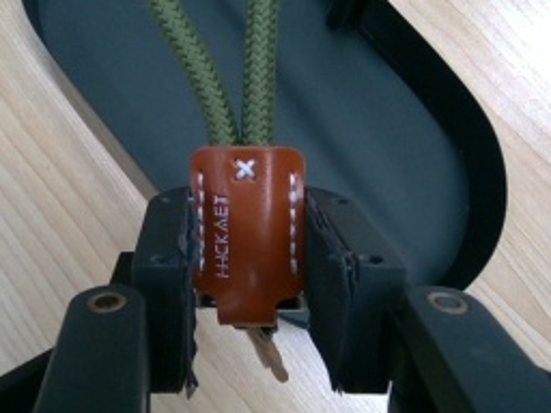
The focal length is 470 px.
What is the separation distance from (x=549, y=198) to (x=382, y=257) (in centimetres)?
24.0

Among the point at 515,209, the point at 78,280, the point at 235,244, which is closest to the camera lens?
the point at 235,244

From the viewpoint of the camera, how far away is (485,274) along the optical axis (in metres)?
0.267

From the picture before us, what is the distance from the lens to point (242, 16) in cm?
26.8

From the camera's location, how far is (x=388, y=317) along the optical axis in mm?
79

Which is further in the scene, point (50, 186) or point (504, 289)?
point (504, 289)

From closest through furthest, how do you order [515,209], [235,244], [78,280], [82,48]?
[235,244] < [78,280] < [82,48] < [515,209]

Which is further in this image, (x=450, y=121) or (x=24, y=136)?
(x=450, y=121)

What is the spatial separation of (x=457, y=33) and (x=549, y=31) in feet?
0.183

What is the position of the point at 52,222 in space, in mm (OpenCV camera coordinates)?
(-117, 9, 233)

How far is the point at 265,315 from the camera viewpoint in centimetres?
9.7

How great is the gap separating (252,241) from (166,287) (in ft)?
0.085

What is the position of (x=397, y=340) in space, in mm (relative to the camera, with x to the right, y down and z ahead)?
(19, 21, 78)

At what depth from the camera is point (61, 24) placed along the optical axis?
251mm

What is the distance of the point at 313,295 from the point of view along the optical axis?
0.309 ft

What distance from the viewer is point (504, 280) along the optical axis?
0.268 metres

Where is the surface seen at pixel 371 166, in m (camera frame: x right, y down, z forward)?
(0.051, -0.022, 0.265)

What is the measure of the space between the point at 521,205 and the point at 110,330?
266 millimetres

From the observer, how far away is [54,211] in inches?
9.21

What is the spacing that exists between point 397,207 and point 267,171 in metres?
0.180

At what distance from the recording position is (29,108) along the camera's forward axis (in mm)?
240

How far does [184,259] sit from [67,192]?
185 millimetres
